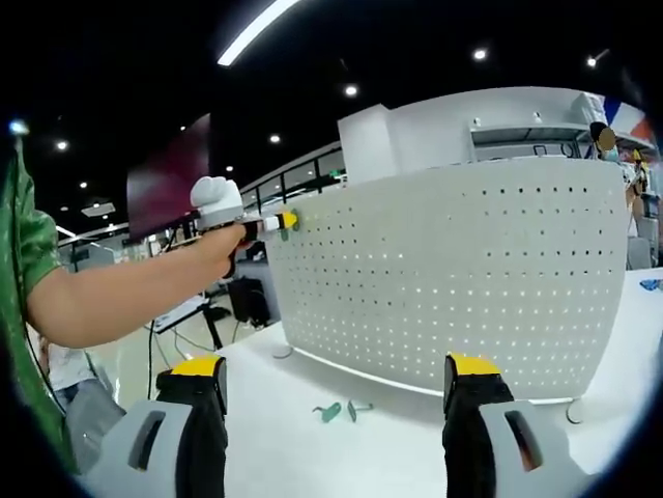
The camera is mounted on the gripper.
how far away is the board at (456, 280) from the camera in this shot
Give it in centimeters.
26.3
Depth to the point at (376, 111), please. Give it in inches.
91.7
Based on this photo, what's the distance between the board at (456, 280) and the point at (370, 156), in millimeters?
2645
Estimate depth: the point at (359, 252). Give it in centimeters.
35.4
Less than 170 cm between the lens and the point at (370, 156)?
no
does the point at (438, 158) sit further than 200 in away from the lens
no
